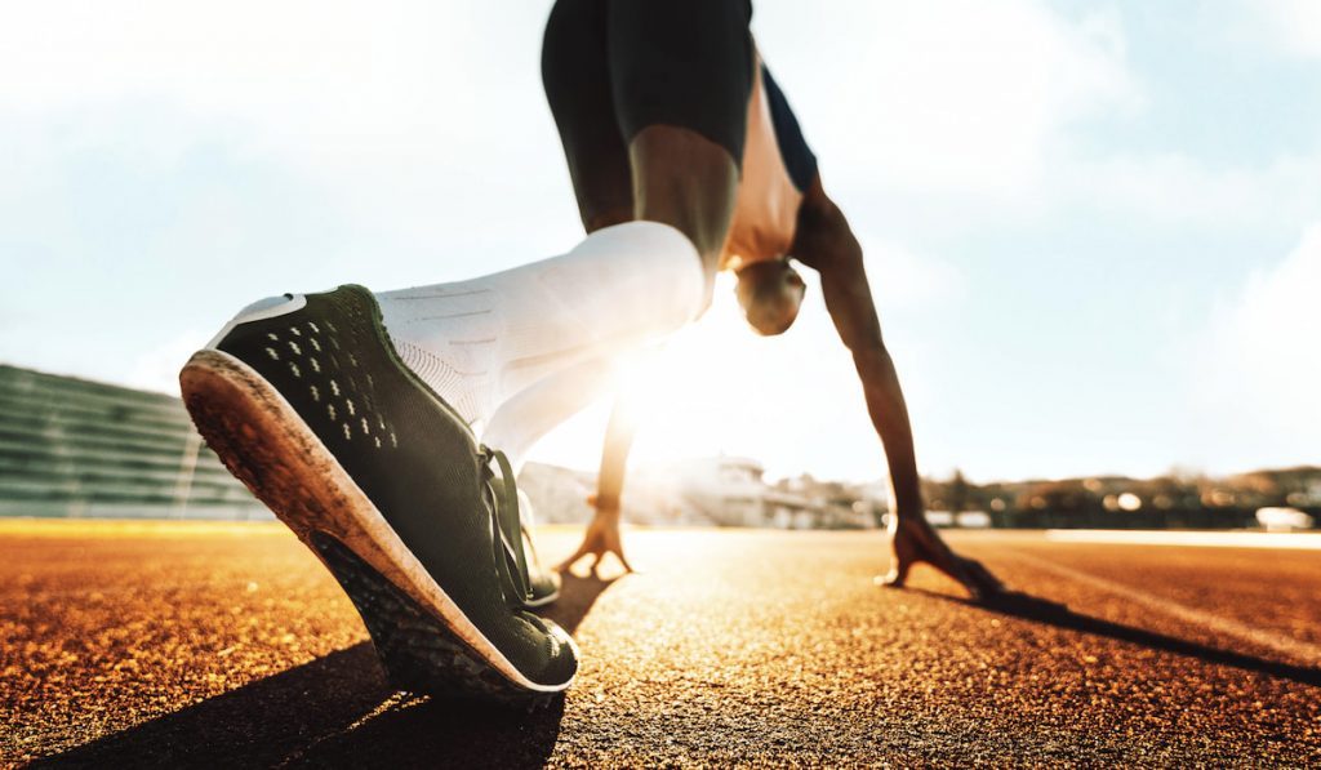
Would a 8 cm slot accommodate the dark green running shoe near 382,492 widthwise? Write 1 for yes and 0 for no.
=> 0
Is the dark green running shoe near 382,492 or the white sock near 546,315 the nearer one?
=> the dark green running shoe
